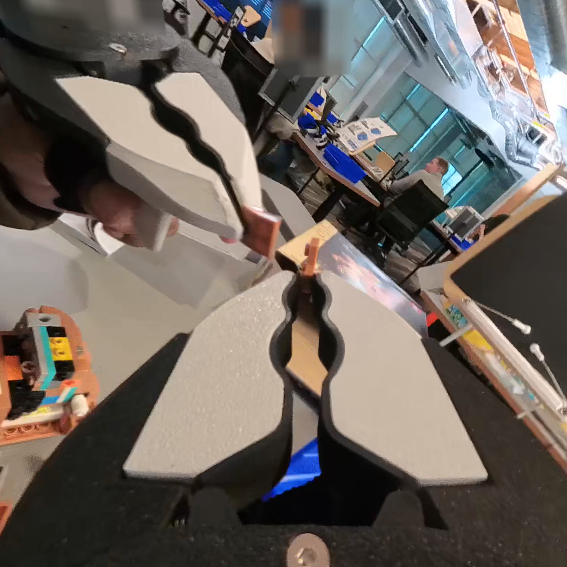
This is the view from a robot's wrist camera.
[request] Depth estimate for point (124,167), please. Round it.
[reply] Roughly 6 inches
[request] I'm checking: point (344,184) further than 45 inches from the camera?
[reply] Yes
[request] From this vantage point, how far off is point (327,456)? Round it.
[reply] Roughly 3 inches
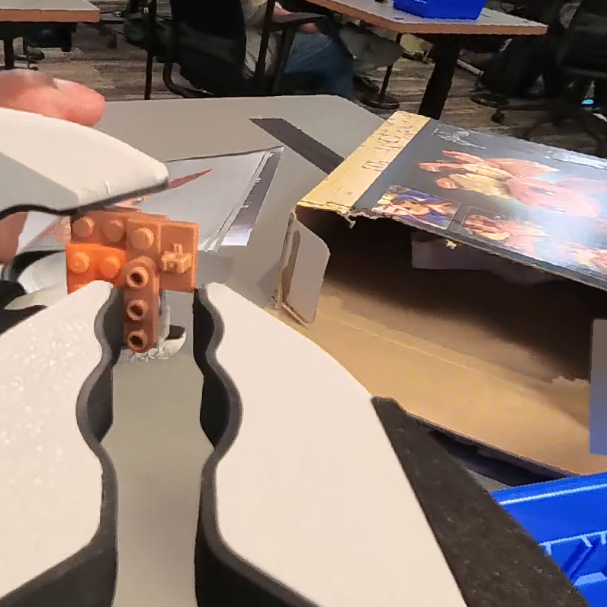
[request] Depth estimate for point (558,229), please. Round it.
[reply] Roughly 18 inches
[request] I'm checking: point (478,437) further than 20 inches from the camera?
[reply] No
[request] From this vantage point, how far off is point (441,266)? Round it.
[reply] Roughly 21 inches
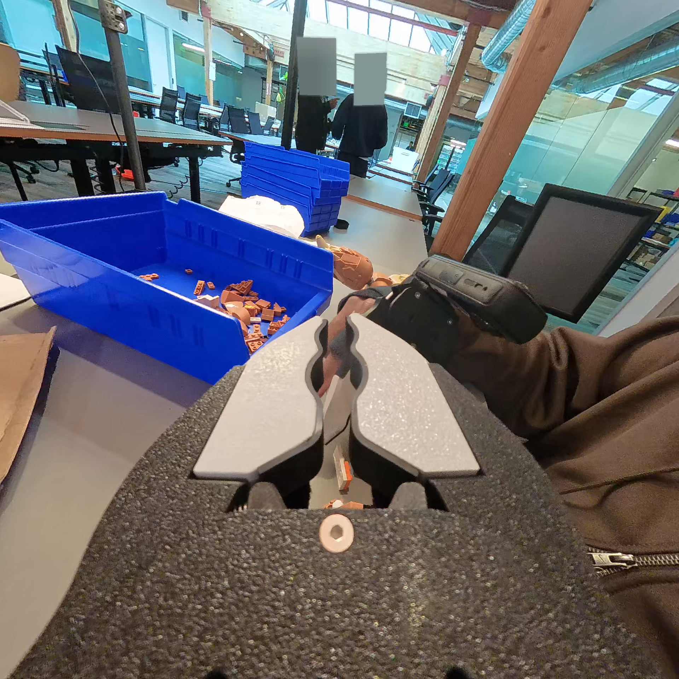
[request] Depth estimate for point (59,250), please. Round it.
[reply] Roughly 10 inches
[request] I'm checking: point (523,150) further than 260 inches from the camera?
[reply] No
[request] From this vantage point, how far off is point (9,80)? Round it.
[reply] Roughly 51 inches
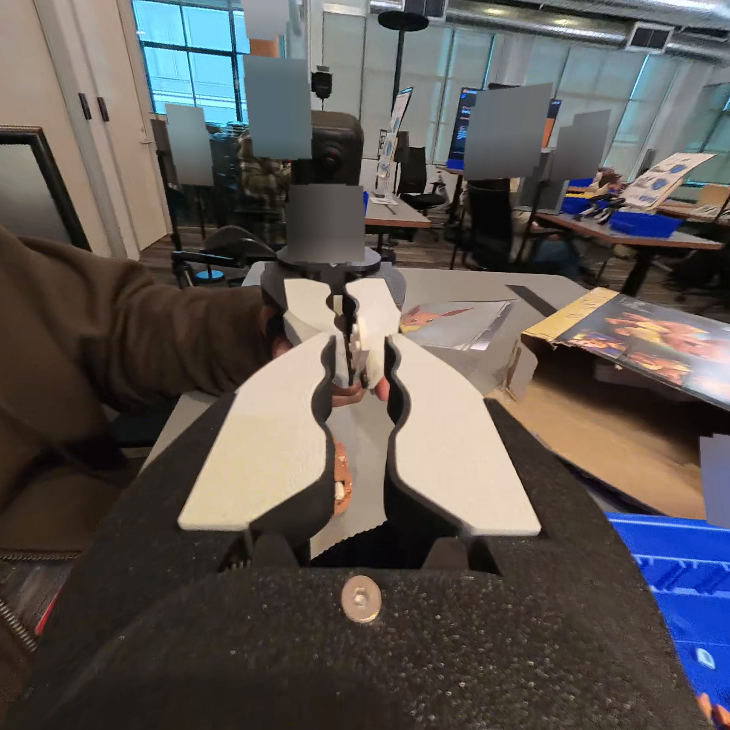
[request] Depth estimate for point (166,467), please. Round it.
[reply] Roughly 3 inches
[request] I'm checking: point (147,7) further than 82 inches from the camera?
[reply] Yes
[request] From this vantage point, how far off is point (97,484)? Round it.
[reply] Roughly 12 inches
